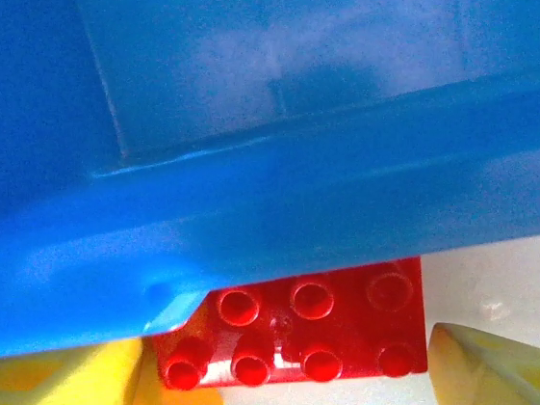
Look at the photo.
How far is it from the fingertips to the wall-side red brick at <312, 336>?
11 mm
